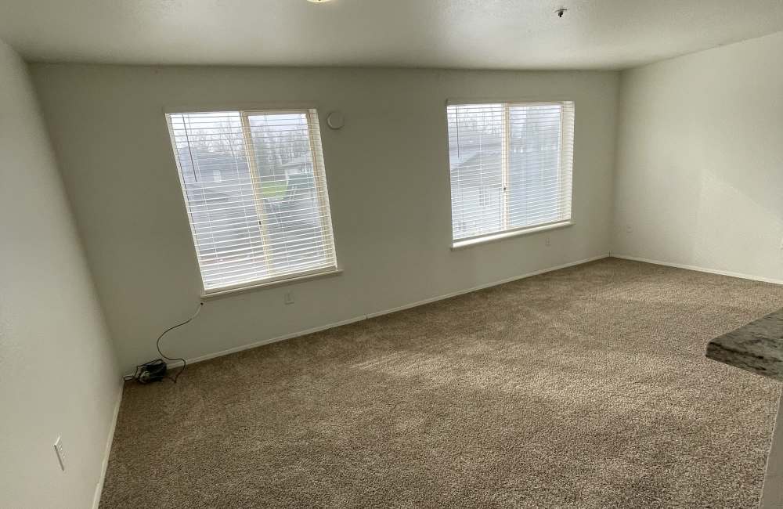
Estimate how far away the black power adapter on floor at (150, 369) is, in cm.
280.0
